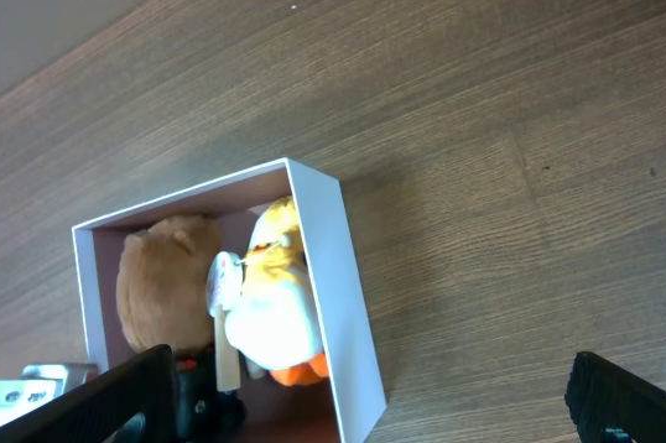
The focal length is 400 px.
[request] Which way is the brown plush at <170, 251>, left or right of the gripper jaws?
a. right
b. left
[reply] b
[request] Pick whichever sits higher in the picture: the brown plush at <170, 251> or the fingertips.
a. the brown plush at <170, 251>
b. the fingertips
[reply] a
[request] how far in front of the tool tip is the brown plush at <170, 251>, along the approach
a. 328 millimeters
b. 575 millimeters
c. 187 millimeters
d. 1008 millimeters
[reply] c
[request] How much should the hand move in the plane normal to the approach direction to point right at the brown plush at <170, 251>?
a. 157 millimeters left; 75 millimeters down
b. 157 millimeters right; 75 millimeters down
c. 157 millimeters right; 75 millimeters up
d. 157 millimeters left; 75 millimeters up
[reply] a
